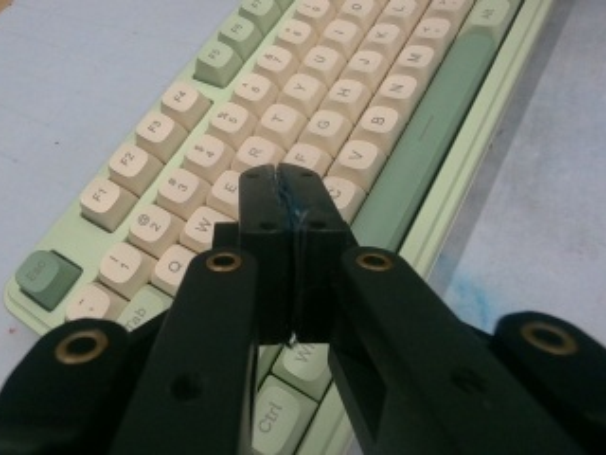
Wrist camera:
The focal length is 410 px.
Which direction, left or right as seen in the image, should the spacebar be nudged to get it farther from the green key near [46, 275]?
right
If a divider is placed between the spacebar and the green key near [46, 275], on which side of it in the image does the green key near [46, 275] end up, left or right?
left
